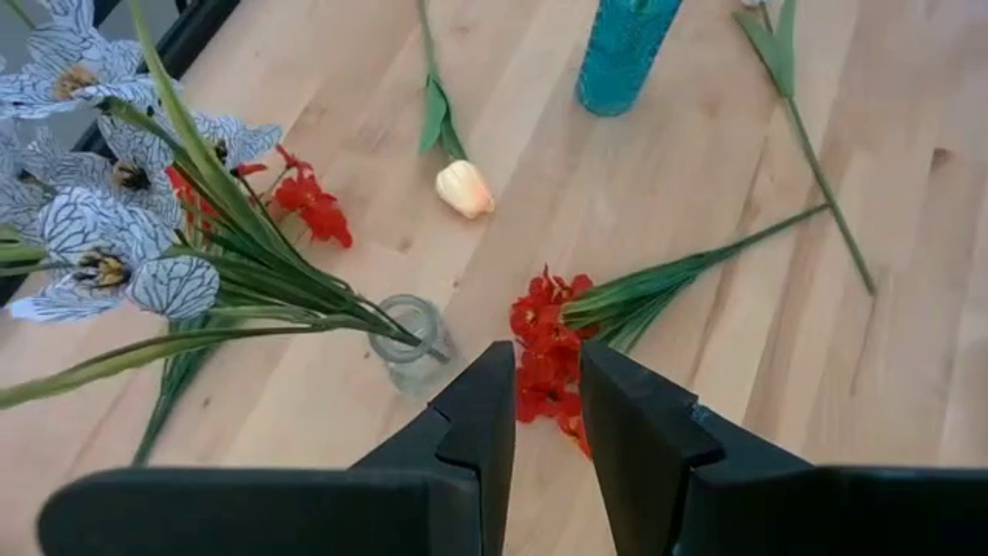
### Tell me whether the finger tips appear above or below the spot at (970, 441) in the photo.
Above

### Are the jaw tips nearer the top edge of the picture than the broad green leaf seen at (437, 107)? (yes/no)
No

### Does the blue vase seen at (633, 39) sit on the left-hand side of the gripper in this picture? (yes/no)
No

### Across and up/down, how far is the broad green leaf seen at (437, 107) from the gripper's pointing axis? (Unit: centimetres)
Left: 6.2 cm, up: 5.0 cm

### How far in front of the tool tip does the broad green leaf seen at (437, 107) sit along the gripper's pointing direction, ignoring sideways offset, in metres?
~0.346 m

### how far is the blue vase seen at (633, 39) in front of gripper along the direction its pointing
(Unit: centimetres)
~29.4 cm

